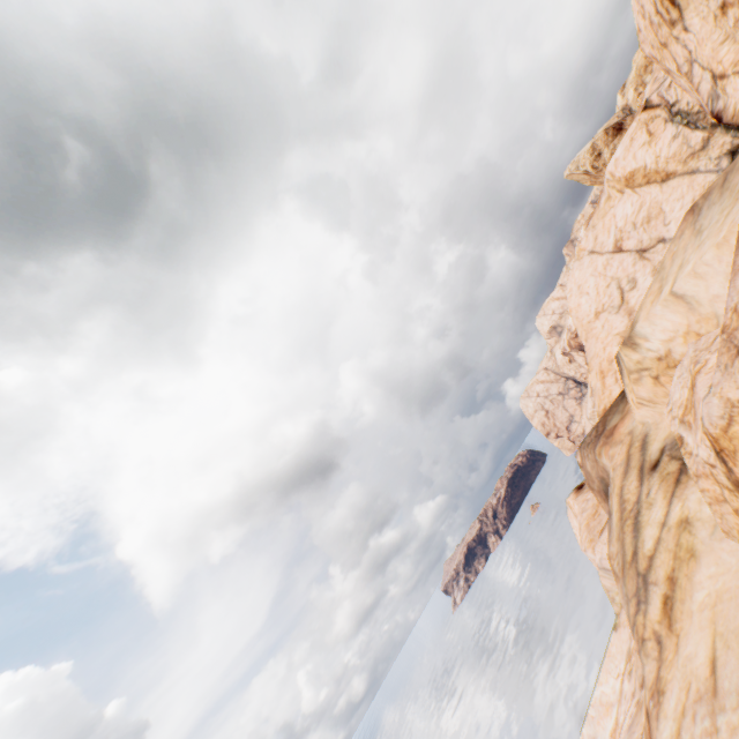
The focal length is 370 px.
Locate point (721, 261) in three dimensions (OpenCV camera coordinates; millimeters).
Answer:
(5817, -1786, 6113)

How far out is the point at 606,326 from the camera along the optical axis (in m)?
20.3

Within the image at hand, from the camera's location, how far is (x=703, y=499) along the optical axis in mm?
6648

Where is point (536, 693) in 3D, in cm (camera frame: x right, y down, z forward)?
(2913, 5654, 6450)

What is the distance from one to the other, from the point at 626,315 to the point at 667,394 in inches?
492

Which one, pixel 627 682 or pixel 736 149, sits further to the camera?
pixel 627 682

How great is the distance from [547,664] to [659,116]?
277ft

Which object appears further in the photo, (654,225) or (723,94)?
(654,225)

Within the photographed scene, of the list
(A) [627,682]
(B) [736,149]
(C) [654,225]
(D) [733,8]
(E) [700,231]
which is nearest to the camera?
(E) [700,231]

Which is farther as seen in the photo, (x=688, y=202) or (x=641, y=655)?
(x=688, y=202)

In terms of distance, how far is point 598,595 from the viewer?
63531mm

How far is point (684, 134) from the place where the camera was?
14266 mm

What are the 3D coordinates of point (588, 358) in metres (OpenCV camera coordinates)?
(12.77, -0.64, 21.56)

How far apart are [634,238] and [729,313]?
634 inches

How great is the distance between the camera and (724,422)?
5.54 meters

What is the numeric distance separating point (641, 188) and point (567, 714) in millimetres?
69288

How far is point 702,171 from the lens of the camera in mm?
14188

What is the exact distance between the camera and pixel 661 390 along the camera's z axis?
28.9 feet

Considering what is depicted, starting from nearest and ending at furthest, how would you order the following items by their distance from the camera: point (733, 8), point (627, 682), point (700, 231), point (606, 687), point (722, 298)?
1. point (722, 298)
2. point (700, 231)
3. point (733, 8)
4. point (627, 682)
5. point (606, 687)

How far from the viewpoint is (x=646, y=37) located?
11375mm

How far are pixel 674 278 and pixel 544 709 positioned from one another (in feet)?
261

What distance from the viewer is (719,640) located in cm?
547

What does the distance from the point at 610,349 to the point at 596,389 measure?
7.53ft
